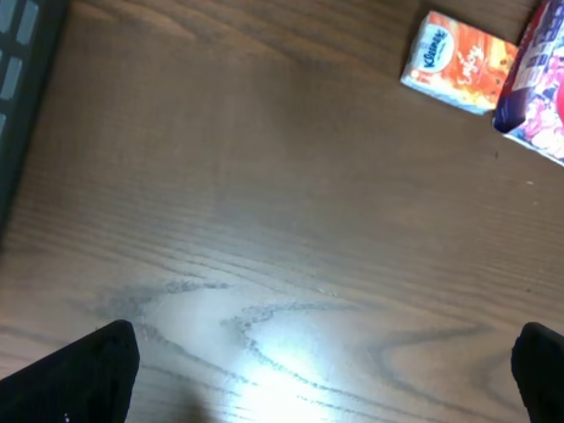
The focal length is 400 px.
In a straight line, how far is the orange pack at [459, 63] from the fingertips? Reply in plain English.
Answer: Straight-line range from the fingertips to the orange pack at [459, 63]: 26.3cm.
